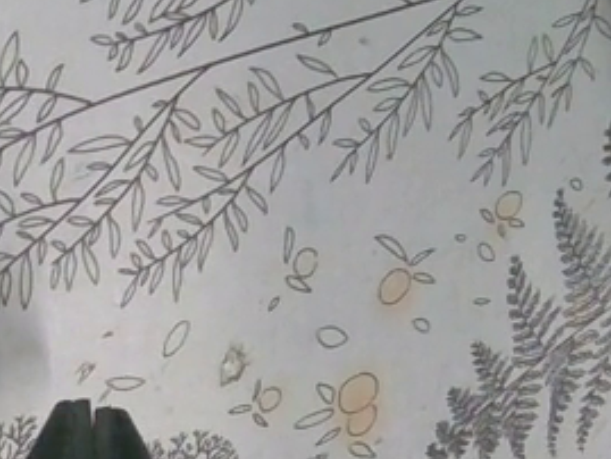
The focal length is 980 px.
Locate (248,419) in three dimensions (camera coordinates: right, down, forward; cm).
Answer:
(-1.1, 3.8, 19.3)

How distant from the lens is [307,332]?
0.196 meters

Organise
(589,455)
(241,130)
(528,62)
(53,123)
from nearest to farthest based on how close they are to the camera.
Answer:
(53,123) → (241,130) → (528,62) → (589,455)

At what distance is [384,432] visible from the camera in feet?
0.728

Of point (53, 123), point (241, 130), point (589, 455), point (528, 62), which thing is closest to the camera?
point (53, 123)

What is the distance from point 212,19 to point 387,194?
2.22 inches

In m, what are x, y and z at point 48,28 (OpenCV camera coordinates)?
(-0.038, -0.030, 0.141)

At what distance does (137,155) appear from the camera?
0.516ft

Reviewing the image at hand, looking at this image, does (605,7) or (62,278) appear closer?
(62,278)

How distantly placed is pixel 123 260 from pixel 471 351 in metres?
0.100

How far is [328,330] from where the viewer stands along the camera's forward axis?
0.199m

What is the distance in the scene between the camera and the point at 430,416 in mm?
230

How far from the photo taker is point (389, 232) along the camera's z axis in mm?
202

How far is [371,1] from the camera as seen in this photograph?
180 mm

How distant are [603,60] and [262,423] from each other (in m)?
0.108

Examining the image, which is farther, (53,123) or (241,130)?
(241,130)

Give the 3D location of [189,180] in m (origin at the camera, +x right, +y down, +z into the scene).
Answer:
(-0.020, -0.008, 0.166)

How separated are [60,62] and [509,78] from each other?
102 millimetres

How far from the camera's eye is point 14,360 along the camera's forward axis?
0.153 m

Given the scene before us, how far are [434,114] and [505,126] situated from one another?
2.2cm

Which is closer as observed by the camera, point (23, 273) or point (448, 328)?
point (23, 273)

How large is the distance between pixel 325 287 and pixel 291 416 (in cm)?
2.8

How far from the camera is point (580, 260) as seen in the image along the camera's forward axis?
0.248 m
